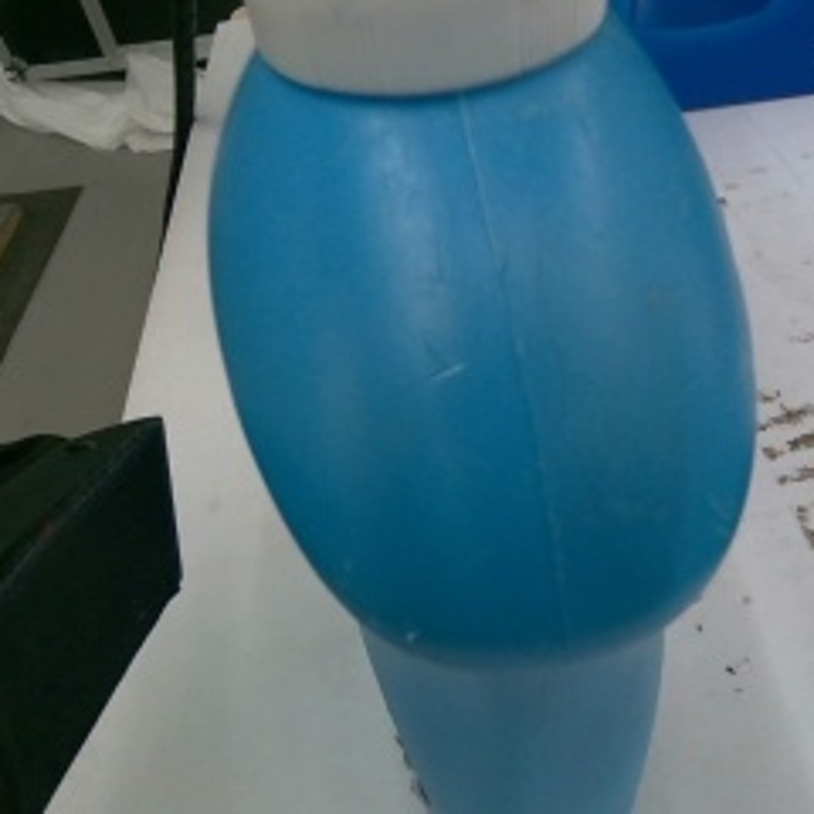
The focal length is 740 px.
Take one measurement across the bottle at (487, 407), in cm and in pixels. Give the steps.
Real size ≈ 4.8 cm
Edge pixels: (239, 407), (754, 407)
Apparent size = 754 − 239 = 515 px
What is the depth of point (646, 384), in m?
0.062
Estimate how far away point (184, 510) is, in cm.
24.7
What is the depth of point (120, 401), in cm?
120.3
